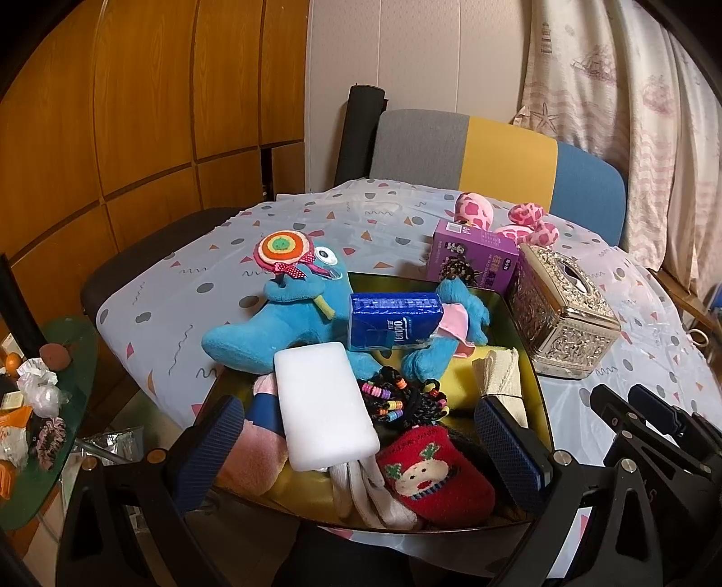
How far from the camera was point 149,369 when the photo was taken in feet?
0.929

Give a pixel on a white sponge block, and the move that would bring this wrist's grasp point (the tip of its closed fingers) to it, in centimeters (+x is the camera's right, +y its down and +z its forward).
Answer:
[323,404], offset (-2.4, 2.5, 4.9)

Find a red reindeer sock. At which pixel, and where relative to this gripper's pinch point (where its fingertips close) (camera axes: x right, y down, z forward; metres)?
(433, 474), offset (0.055, 0.080, 0.041)

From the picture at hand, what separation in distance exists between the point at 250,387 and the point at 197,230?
0.587 meters

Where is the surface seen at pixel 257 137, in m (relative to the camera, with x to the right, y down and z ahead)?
(-0.459, -0.813, 1.013)

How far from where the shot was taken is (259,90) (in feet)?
2.878

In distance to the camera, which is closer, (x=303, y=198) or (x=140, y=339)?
(x=140, y=339)

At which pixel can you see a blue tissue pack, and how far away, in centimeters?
[393, 321], 21.2 centimeters

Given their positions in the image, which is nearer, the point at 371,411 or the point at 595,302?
the point at 371,411

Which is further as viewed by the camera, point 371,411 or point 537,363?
point 537,363

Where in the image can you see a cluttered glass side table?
(74,384)

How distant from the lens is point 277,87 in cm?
95.7

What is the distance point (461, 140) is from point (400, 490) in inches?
45.03

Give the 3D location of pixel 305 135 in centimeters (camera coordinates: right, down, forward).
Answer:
(-30.5, -102.7, 132.3)

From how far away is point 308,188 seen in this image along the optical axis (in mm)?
1530

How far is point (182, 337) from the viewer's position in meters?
0.322

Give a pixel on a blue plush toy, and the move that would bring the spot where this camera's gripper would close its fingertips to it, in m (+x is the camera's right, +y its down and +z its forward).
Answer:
(280, 325), offset (-0.068, -0.026, 0.106)

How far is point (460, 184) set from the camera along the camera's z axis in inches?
37.11

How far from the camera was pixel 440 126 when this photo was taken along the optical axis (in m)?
0.893

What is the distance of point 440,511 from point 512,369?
0.134 m

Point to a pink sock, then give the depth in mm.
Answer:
(253, 456), 171 mm

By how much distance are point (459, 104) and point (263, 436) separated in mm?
1437

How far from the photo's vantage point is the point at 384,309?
211mm
